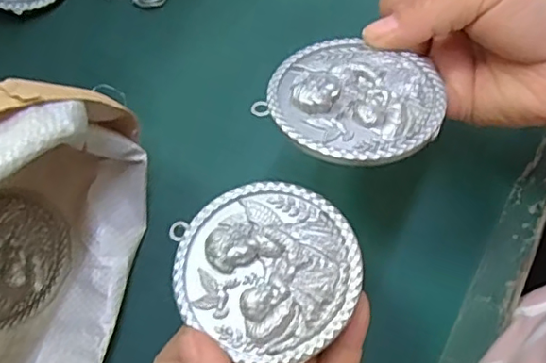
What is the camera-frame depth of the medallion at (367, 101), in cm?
24.5
